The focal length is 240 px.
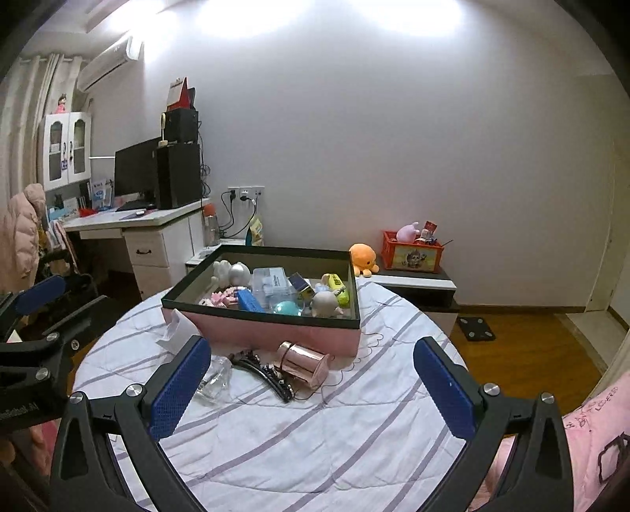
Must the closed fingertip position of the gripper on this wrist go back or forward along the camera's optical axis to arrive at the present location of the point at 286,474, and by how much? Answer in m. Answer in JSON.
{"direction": "forward", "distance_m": 0.021}

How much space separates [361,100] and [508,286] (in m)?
1.657

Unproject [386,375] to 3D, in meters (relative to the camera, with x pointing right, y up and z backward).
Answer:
(0.090, -0.125, -0.258)

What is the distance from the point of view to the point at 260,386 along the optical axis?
9.69 inches

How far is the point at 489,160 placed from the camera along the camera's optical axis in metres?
1.094

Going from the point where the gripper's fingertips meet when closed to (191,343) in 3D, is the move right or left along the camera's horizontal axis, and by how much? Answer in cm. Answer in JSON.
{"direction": "left", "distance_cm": 5.3}

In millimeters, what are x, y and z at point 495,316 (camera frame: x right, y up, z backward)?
(1430, -360, -1448)

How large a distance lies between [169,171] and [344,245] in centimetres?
109.2

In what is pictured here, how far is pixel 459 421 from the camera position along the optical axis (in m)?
0.059

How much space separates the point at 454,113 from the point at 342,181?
83.9 cm

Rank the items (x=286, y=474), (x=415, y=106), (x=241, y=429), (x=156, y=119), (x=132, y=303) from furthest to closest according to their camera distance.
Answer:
(x=132, y=303) → (x=156, y=119) → (x=415, y=106) → (x=241, y=429) → (x=286, y=474)

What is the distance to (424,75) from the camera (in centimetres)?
94.7

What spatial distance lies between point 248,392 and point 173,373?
0.627 feet

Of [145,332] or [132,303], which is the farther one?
[132,303]

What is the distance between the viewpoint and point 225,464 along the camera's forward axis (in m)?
0.153

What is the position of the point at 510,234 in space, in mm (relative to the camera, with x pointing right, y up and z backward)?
(1390, 248, -1250)

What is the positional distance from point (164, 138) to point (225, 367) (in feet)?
4.323

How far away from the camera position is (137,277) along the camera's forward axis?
1.098m

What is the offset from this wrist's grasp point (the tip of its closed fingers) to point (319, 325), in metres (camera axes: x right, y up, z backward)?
(0.010, -0.028, -0.148)

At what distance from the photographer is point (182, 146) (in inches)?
42.25

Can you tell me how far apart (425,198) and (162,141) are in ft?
4.973

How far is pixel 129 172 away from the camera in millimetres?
1218

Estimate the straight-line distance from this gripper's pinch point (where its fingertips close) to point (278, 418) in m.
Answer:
0.141

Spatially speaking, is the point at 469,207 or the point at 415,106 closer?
the point at 415,106

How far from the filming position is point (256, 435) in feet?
0.615

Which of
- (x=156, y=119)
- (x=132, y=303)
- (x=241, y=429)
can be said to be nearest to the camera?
(x=241, y=429)

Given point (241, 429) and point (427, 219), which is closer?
point (241, 429)
